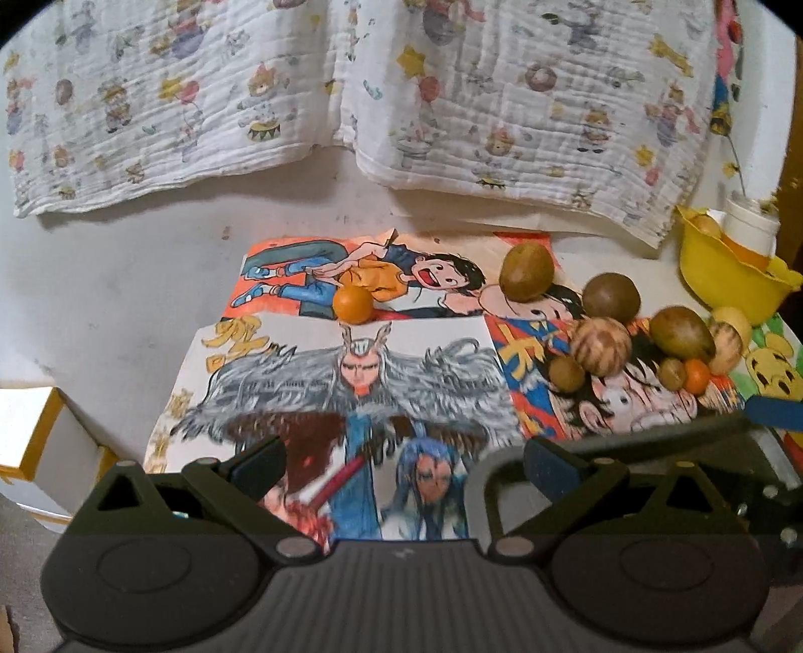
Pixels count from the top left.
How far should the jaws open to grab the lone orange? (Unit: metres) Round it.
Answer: 0.04 metres
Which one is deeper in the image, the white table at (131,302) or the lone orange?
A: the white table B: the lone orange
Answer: A: the white table
